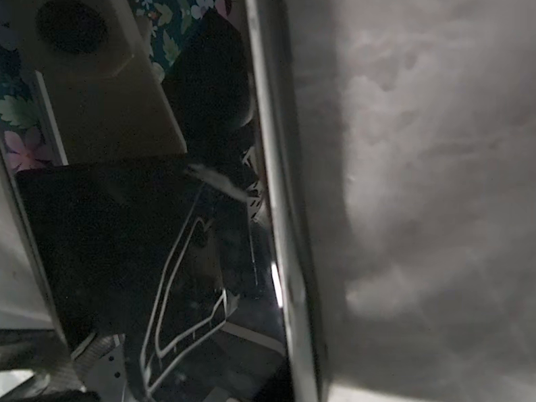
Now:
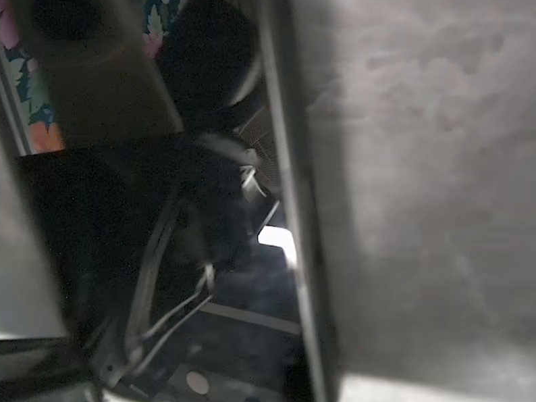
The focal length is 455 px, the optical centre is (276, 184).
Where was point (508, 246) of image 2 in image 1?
[438, 255]
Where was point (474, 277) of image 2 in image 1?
[409, 285]
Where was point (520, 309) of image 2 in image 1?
[454, 316]
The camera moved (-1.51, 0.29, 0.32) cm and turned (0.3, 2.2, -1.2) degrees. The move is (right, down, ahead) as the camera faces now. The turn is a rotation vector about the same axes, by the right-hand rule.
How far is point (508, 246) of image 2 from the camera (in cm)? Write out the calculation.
In image 1: (438, 255)
Lens distortion: small
Corrected for the turn = (438, 255) rotated by (-0.3, -2.2, 1.2) degrees = (417, 260)
Shift in x = 417 - 508 = -91 px
Pixels from centre = 417 - 276 = 141 px
Depth = (focal length * move right - pixels from centre * move ahead) / shift = (455 * (-1.51) - 141 * 0.32) / (-91) = (-687.05 - 45.12) / (-91) = -732.17 / (-91) = 8.0 cm
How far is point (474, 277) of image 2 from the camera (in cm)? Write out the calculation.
In image 1: (409, 285)
Lens distortion: small, but non-square pixels can throw off triangulation
Depth by eye: about 8.6 cm
